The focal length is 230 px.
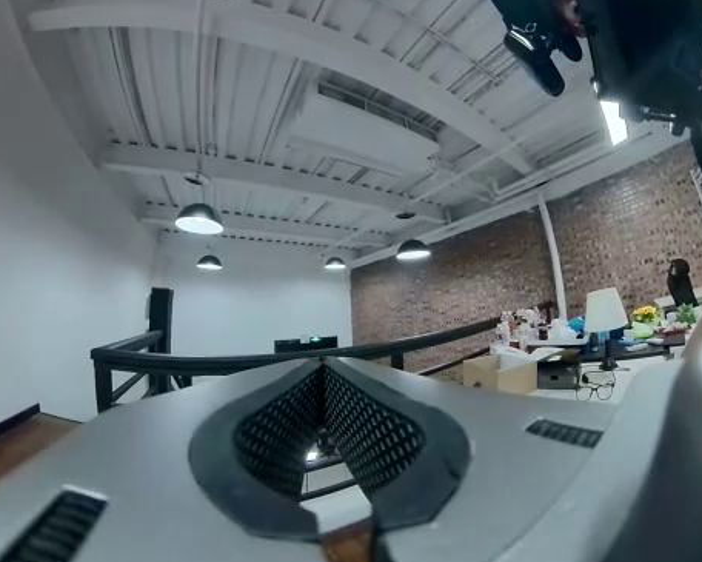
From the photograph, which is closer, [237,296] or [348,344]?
[237,296]

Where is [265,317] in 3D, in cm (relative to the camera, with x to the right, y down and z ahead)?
(-213.2, 98.2, 568.4)

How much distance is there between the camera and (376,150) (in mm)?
2108

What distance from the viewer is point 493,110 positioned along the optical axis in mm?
1895

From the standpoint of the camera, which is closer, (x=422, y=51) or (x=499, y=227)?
(x=422, y=51)

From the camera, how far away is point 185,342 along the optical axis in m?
4.53

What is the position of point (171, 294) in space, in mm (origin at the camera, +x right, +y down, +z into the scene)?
(-1428, 166, 1577)

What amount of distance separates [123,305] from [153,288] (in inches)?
96.86

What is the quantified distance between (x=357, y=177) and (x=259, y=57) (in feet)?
7.13

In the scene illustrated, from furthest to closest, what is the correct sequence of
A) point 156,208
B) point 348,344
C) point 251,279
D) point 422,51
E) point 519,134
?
1. point 348,344
2. point 251,279
3. point 156,208
4. point 519,134
5. point 422,51

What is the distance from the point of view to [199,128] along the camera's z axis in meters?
1.79

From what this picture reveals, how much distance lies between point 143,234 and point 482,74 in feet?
18.20

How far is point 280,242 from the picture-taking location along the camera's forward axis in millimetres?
6090

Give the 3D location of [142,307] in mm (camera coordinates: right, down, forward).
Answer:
(-4017, 694, 3576)

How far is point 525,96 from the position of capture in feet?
5.40

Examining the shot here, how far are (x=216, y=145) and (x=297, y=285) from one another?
448.0 cm

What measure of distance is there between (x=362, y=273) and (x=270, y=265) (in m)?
2.80

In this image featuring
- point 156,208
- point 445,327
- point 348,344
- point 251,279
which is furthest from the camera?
point 348,344

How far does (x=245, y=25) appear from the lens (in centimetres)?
73.7

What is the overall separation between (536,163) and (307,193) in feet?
11.60

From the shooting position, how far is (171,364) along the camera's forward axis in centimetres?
76.0

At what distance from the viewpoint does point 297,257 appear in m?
6.33
